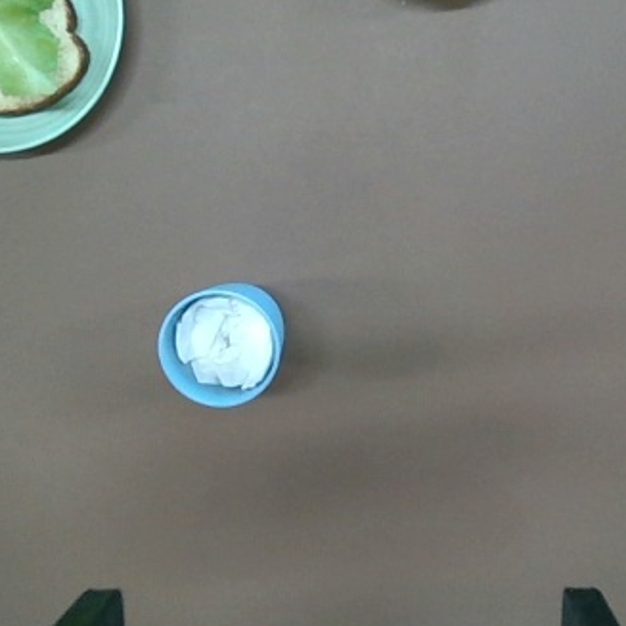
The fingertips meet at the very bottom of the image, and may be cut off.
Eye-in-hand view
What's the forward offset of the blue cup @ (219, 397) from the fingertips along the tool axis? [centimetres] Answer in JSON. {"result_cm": 33.7}
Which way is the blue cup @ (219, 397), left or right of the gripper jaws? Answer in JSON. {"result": "left"}
